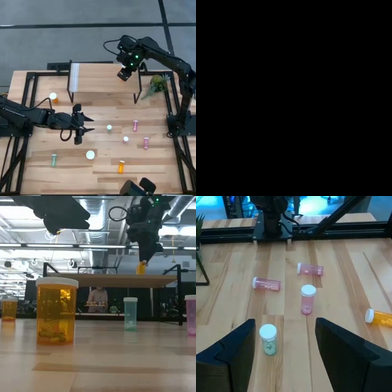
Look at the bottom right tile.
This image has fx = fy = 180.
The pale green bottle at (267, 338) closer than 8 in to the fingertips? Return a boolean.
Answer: True
